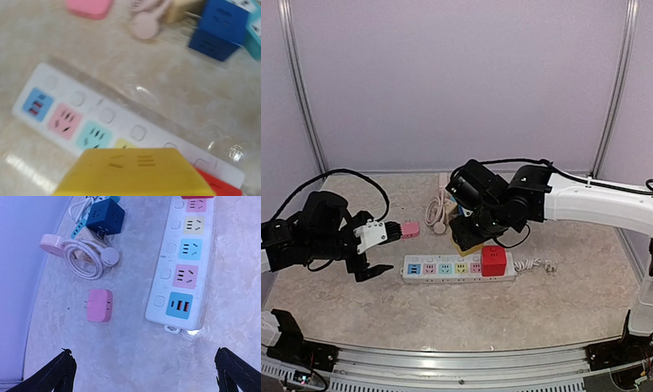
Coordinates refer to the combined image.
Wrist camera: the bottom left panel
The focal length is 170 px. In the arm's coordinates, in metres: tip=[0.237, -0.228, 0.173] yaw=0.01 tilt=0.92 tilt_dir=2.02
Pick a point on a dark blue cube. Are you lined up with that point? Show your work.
Dark blue cube: at (105, 215)
Spot straight below the gripper: (198, 343)
Offset right in the image ~ -0.137 m
Offset up in the image ~ 0.242 m
Image right, in the arm's axes = (cos(yaw), sin(yaw)) = (cos(0.01), sin(0.01)) = (1.000, 0.010)
Image up, in the arm's axes = (-sin(yaw), cos(yaw)) = (-0.010, 1.000)
Move = offset right * image right + offset up * image up = -0.137 * (1.000, 0.010) + 0.242 * (-0.010, 1.000) = (-0.139, 0.241) m
Goal = tip + move = (0.237, -0.228) + (-0.139, 0.241) = (0.098, 0.013) m
Length of the move = sqrt((-0.139)**2 + 0.241**2) = 0.278 m
Lined up (within 0.02 m)? 0.278 >= 0.02, so no
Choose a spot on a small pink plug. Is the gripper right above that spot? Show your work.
Small pink plug: at (100, 304)
Spot straight below the gripper: (198, 343)
Offset right in the image ~ -0.174 m
Offset up in the image ~ 0.076 m
Image right, in the arm's axes = (cos(yaw), sin(yaw)) = (cos(0.01), sin(0.01)) = (1.000, 0.010)
Image up, in the arm's axes = (-sin(yaw), cos(yaw)) = (-0.010, 1.000)
Move = offset right * image right + offset up * image up = -0.174 * (1.000, 0.010) + 0.076 * (-0.010, 1.000) = (-0.175, 0.074) m
Goal = tip + move = (0.237, -0.228) + (-0.175, 0.074) = (0.062, -0.154) m
Length of the move = sqrt((-0.175)**2 + 0.074**2) = 0.190 m
Lined up (within 0.02 m)? 0.190 >= 0.02, so no
